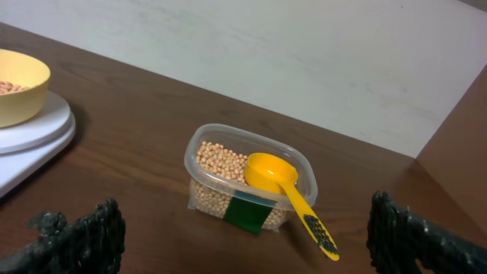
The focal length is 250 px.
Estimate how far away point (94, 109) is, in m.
0.40
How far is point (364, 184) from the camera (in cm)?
47.0
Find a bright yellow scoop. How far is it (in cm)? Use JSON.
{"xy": [271, 175], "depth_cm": 29.4}
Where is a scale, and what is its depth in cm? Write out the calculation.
Location: (34, 139)
Endpoints: (14, 125), (44, 163)
Span in pixels = sqrt((44 - 14)^2 + (163 - 125)^2) = 48 px
Real span ≈ 4.8 cm
Depth = focal length * real span / span in pixels = 250 * 4.8 / 48 = 25.0 cm
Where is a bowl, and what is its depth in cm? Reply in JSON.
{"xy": [24, 71], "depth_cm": 30.0}
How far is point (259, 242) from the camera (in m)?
0.29
